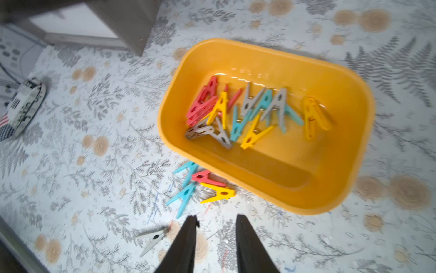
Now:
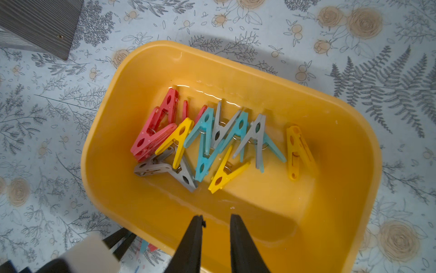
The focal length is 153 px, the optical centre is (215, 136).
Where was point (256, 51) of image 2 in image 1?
[283, 45]
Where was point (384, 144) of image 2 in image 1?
[393, 112]
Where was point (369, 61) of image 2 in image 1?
[379, 48]
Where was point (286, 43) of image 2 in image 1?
[307, 38]
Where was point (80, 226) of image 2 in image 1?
[142, 171]
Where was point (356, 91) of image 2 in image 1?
[368, 72]
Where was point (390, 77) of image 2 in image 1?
[398, 60]
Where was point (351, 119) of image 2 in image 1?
[355, 77]
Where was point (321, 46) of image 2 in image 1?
[337, 39]
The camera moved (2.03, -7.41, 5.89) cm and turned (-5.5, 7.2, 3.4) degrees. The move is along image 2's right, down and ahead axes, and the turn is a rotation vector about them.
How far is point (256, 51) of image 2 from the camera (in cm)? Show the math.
In image 1: (283, 45)
Lens distortion: small, but non-square pixels can throw off triangulation
Estimated depth ≈ 20.6 cm
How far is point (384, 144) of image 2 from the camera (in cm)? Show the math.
In image 1: (393, 112)
Lens distortion: small
Corrected for the turn = (393, 112) rotated by (5.5, -7.2, -3.4) degrees = (355, 92)
Parallax in y = 92 - 144 = -52 px
Pixels from centre = 92 - 136 = -44 px
Depth = (focal length · move down - pixels from centre · move ahead) / parallax = (153 · (-7.41) - (-44) · 5.89) / (-52) = (-1133.73 - (-259.16)) / (-52) = -874.57 / (-52) = 16.8 cm
